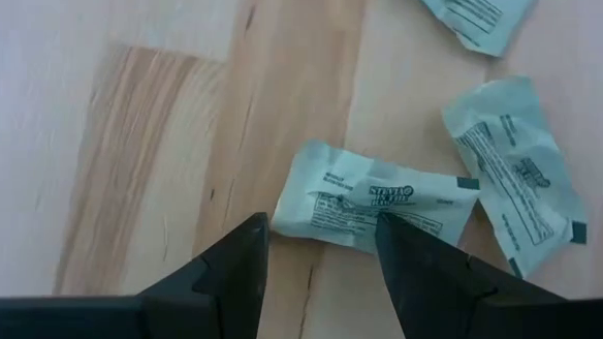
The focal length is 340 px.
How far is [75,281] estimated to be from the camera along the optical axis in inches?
4.24

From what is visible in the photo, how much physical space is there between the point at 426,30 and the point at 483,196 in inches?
2.25

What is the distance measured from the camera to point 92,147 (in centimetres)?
10.8

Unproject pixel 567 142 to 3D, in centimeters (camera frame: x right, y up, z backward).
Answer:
(8.8, 0.9, -11.2)

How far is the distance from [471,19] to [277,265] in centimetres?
10.2

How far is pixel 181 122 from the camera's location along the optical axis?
0.356 feet

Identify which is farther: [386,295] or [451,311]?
[386,295]

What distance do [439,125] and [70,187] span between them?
12.3 centimetres

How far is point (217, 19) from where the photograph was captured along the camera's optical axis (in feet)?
0.36

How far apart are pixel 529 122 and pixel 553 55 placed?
2.7 centimetres

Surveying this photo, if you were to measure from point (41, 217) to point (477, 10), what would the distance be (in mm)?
158

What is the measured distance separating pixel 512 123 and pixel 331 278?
7.6 cm

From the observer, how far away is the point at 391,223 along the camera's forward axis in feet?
0.32

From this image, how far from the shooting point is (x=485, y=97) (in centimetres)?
10.6

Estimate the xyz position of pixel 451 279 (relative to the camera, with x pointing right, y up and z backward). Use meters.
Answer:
(0.029, -0.021, -0.066)

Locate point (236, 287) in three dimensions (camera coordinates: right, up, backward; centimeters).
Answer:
(-1.3, -2.4, -6.8)

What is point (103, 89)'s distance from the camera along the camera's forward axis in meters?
0.11

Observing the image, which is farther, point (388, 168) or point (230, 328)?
point (388, 168)

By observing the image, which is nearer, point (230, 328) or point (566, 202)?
point (230, 328)

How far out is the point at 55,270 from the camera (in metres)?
0.11

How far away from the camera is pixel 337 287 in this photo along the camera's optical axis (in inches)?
4.34
